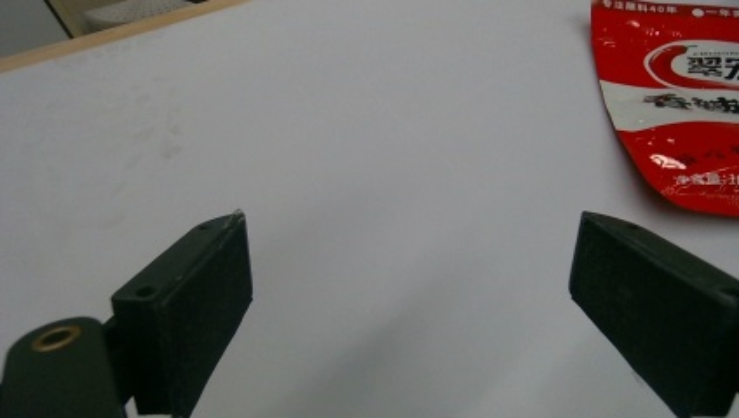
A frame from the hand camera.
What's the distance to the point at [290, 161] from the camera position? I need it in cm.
Around 22.5 cm

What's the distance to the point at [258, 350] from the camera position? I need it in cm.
Around 15.3 cm

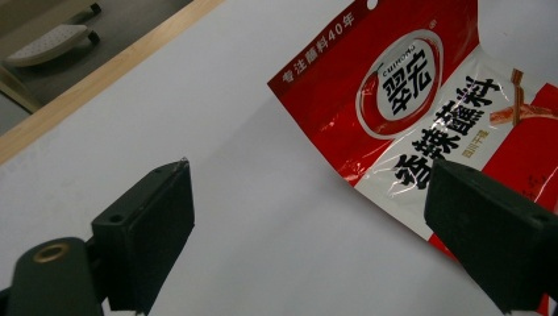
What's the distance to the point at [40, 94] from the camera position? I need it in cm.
Around 141.3 cm

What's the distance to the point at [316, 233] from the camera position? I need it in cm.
Around 21.1 cm

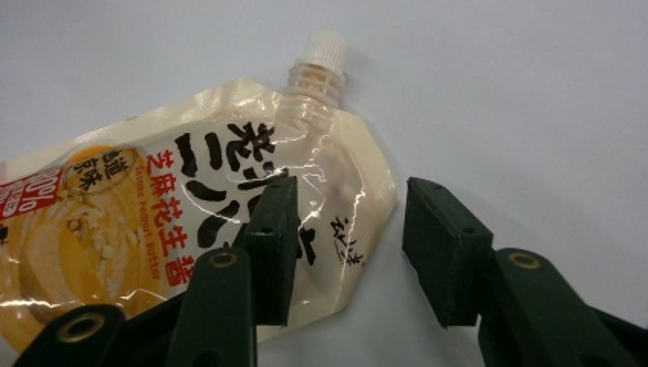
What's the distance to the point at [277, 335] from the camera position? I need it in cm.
Around 10.2 cm

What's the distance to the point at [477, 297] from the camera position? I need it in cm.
Around 7.0 cm

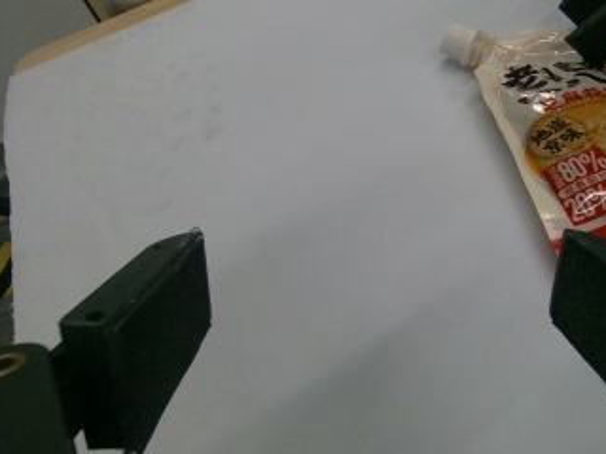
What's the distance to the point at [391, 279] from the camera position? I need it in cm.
Around 16.6 cm

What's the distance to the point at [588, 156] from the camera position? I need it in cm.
Around 15.7 cm

